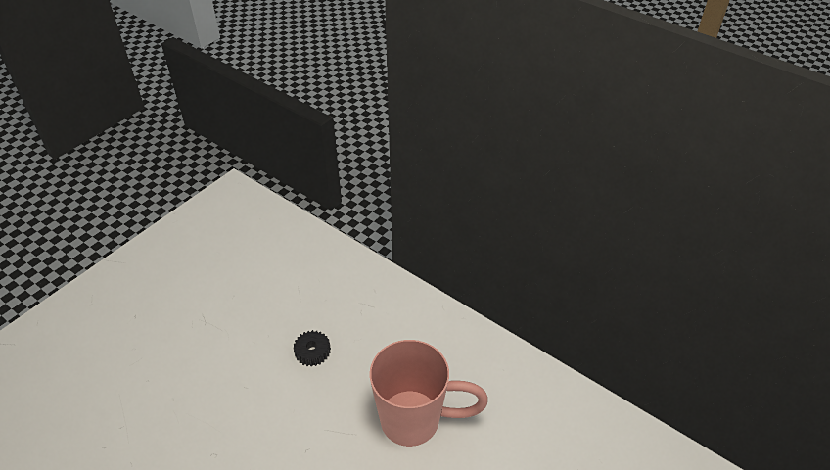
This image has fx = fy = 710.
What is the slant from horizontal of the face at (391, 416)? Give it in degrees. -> 85
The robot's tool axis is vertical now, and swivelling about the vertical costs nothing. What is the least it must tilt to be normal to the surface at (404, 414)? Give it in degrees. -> 85
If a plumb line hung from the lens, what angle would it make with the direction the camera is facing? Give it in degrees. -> 44
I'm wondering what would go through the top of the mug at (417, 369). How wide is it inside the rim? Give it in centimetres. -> 7.3
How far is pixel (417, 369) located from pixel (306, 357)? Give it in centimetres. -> 13.1
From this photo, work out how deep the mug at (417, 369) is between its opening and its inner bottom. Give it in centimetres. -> 8.3
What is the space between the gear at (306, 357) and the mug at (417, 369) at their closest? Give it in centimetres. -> 8.6
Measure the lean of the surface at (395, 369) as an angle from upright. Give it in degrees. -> 5
